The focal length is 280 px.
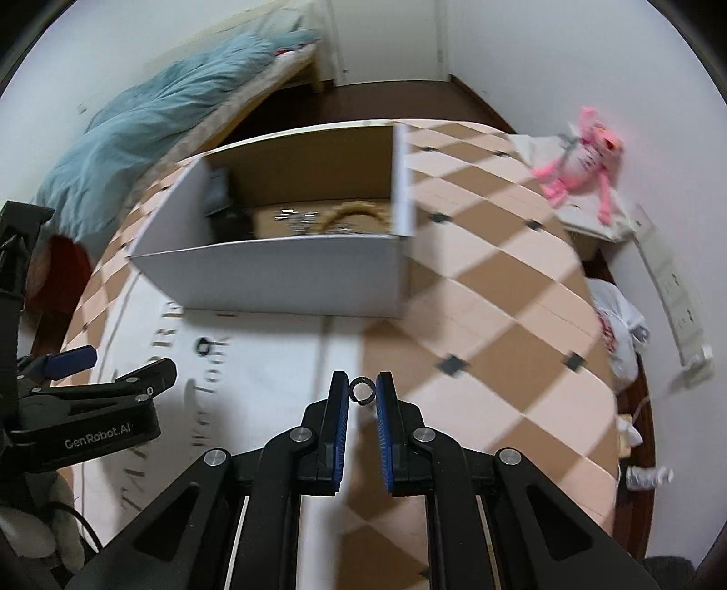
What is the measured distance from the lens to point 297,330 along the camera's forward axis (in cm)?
17.6

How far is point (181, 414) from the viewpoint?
0.503 ft

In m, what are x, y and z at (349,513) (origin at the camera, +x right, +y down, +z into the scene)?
(-0.006, 0.107, 0.117)

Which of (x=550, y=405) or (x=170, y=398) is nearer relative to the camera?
(x=550, y=405)

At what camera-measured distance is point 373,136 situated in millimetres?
179

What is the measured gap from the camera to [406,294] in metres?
0.180

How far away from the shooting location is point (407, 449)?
68 millimetres

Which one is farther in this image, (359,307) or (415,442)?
(359,307)

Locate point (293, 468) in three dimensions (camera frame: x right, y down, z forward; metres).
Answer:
(-0.017, 0.041, 0.061)

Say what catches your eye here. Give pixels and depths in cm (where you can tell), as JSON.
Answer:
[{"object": "small dark ring", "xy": [202, 346]}, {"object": "open white cardboard box", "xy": [282, 277], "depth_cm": 14.4}, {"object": "pink plush toy", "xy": [582, 159]}, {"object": "table", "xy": [500, 295], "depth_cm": 17.0}, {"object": "beaded bracelet", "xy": [359, 209]}]

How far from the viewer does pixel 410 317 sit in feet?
0.561

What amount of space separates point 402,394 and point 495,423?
0.183ft

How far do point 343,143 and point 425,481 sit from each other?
213mm

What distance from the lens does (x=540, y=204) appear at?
21.0cm

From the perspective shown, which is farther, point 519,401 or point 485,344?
point 485,344

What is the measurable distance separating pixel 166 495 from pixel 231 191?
0.224m

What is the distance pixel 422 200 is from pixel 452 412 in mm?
172

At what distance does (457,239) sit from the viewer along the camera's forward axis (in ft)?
0.651
